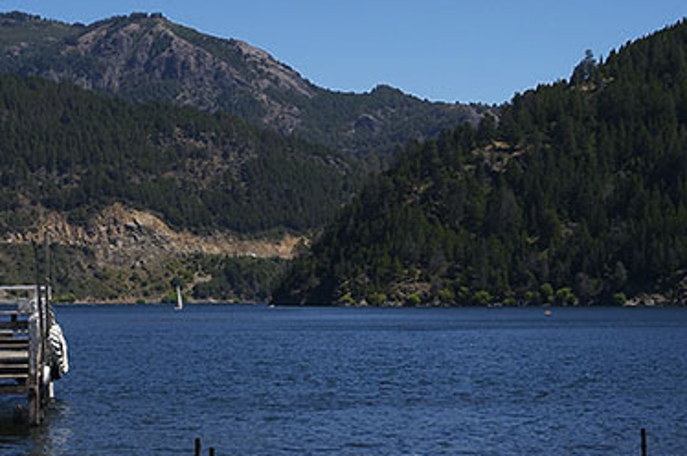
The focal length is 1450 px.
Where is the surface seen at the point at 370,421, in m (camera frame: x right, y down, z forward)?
(0.89, 6.55, 48.97)

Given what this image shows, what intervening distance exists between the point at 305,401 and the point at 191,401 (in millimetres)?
4500

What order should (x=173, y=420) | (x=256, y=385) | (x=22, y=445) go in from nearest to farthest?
(x=22, y=445) → (x=173, y=420) → (x=256, y=385)

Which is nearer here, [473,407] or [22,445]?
[22,445]

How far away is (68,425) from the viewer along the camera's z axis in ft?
150

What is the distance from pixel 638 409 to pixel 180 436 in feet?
64.1

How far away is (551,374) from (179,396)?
23046mm

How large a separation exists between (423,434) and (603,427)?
21.4 ft

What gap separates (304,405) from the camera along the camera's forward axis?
55.4m

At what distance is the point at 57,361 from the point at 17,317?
167 inches

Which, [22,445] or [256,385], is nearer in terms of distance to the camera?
[22,445]

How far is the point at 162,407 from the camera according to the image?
53916mm

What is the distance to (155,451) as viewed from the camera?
39.4 m

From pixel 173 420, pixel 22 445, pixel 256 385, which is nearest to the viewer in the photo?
pixel 22 445

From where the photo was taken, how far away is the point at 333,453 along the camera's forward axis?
39905mm

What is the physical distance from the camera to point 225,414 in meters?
51.1

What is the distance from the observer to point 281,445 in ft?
137

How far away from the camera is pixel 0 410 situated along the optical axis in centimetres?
4868

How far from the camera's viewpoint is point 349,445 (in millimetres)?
41751

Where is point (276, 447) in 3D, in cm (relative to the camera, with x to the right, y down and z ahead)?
(-192, 627, 4118)

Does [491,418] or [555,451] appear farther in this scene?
[491,418]

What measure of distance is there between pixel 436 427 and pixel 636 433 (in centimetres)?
633

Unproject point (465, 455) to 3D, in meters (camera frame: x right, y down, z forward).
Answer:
(3.34, 6.24, 40.02)
